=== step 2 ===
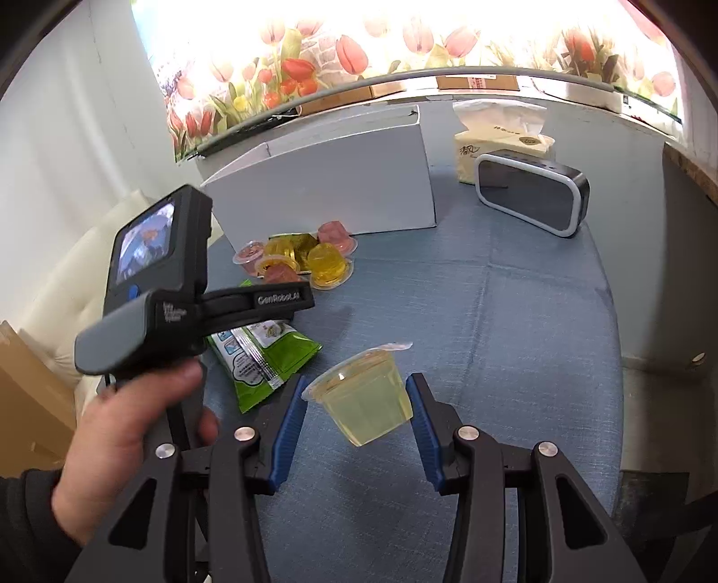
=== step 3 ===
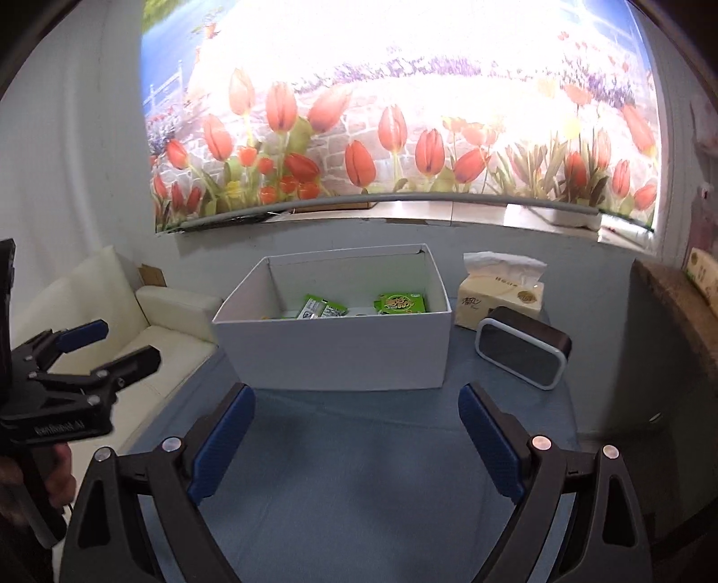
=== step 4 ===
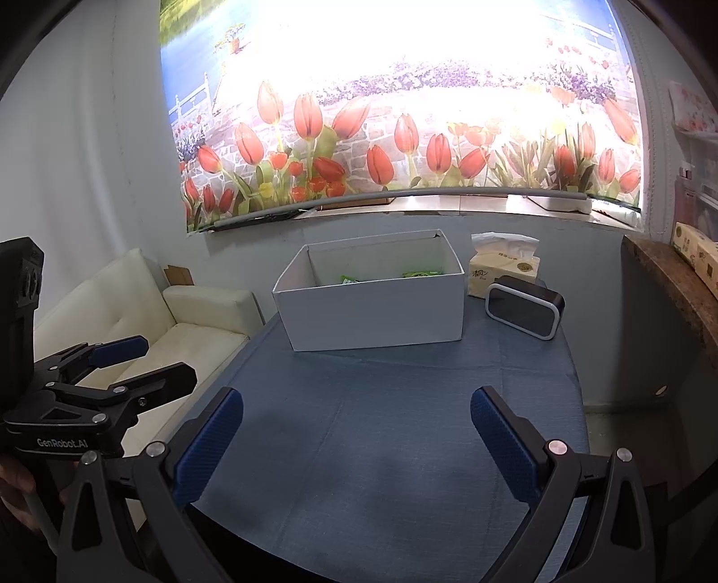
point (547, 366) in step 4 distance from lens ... 331mm
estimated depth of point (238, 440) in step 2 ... 70mm
